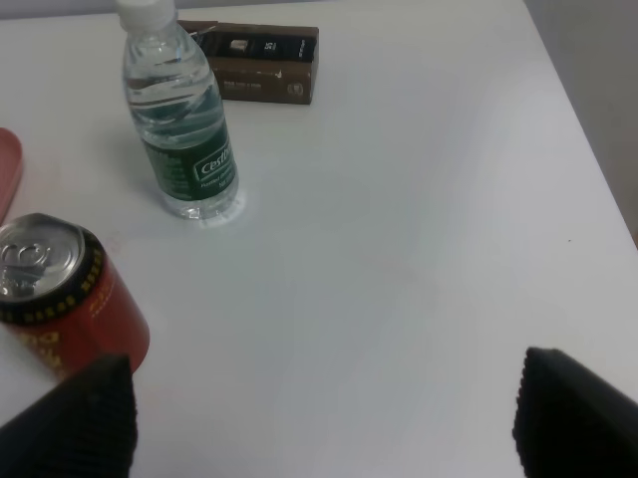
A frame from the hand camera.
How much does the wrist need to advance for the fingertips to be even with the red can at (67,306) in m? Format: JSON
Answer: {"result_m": 0.175}
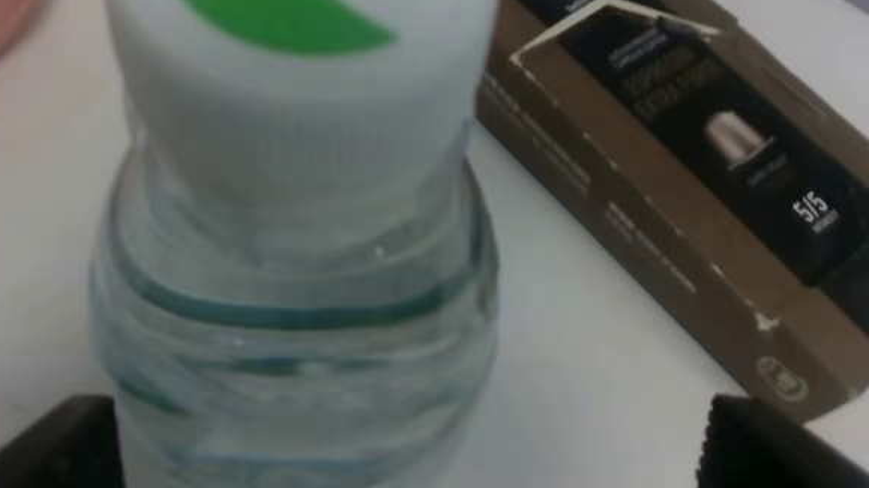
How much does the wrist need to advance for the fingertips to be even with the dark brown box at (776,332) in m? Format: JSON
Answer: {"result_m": 0.101}
